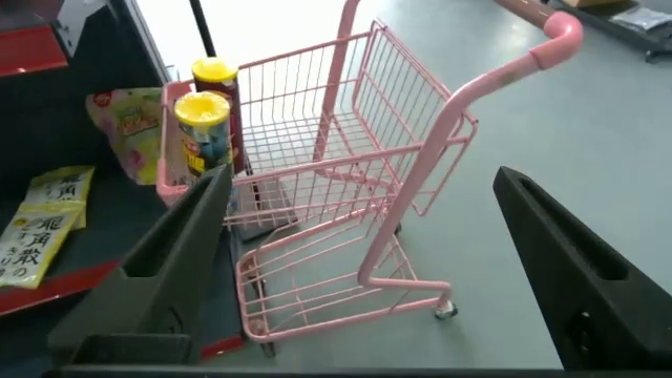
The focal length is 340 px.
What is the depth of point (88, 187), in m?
0.743
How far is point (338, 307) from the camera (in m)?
1.114
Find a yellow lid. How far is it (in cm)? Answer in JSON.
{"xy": [202, 108], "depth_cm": 43.3}
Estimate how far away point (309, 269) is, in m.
1.206
